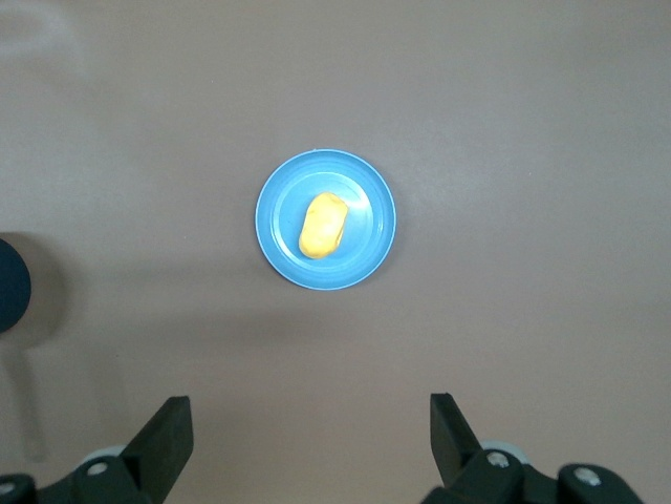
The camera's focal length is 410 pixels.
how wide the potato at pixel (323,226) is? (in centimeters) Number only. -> 5.5
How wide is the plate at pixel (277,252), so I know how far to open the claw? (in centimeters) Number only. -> 20.0
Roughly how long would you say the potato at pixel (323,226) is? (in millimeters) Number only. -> 93
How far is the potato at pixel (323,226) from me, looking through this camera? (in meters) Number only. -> 0.542
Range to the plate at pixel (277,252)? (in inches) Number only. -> 23.1
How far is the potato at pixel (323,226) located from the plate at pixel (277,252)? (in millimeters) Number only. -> 89
